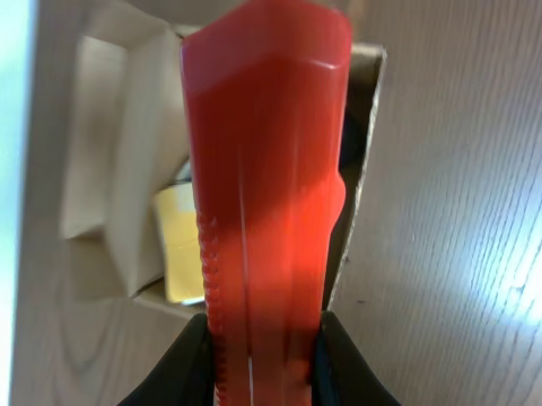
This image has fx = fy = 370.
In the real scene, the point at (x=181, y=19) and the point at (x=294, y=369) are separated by 34.0cm, point to point.
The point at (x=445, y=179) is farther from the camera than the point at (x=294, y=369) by 21.1cm.
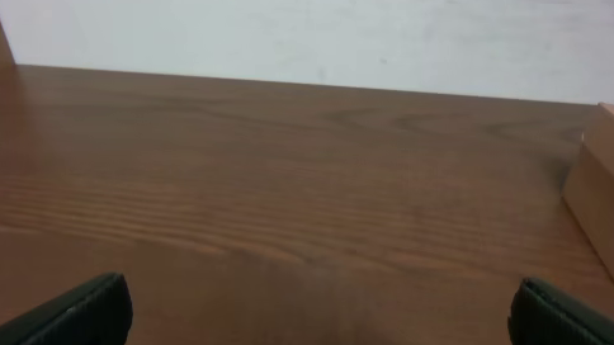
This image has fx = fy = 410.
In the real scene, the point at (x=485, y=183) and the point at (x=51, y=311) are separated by 41.9cm, point to point.
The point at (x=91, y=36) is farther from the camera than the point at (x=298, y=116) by 8.9cm.
